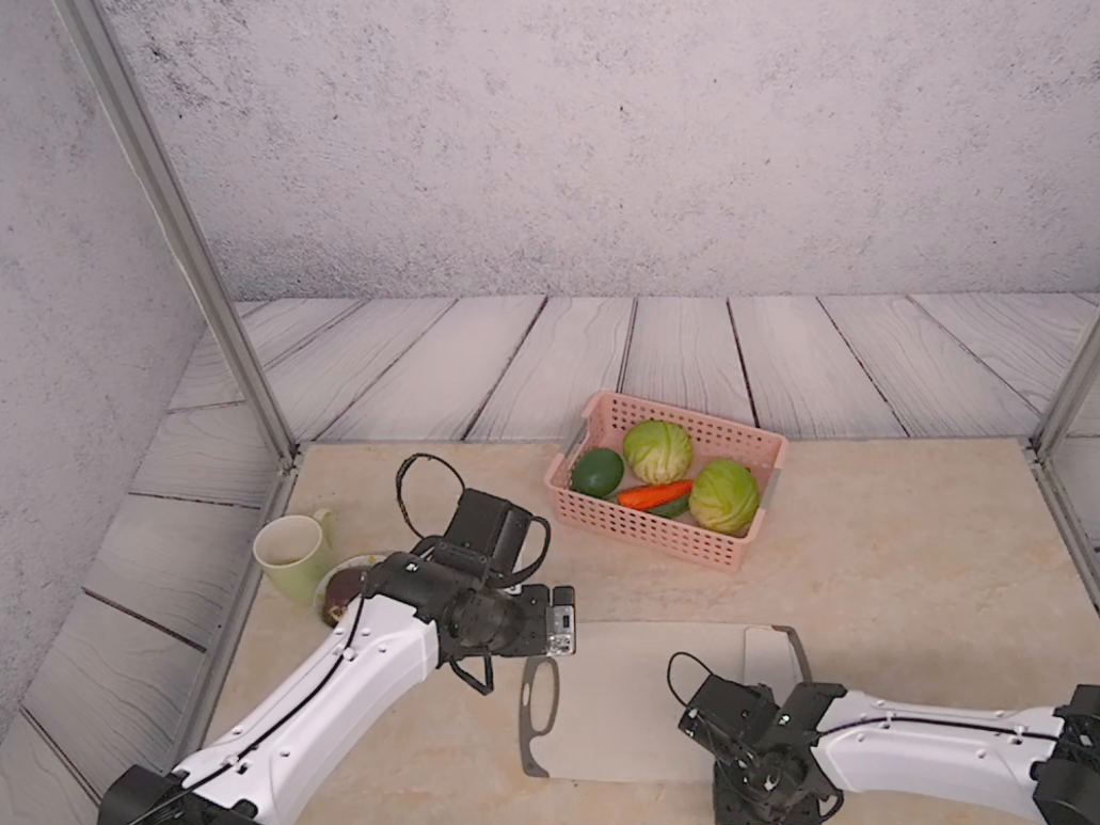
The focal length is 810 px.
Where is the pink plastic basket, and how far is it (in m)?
(609, 417), 1.221 m
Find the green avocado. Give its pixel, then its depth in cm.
(596, 471), 114.4 cm
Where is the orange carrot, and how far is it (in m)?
(641, 500), 1.129 m
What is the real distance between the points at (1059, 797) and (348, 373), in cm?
103.0
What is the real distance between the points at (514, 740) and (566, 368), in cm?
52.6
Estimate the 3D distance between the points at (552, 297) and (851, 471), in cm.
51.0
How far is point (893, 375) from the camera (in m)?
1.181
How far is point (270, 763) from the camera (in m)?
0.456
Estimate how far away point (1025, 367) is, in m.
1.169
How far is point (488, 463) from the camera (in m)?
1.219
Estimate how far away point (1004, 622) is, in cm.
103.3
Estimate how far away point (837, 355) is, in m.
1.147
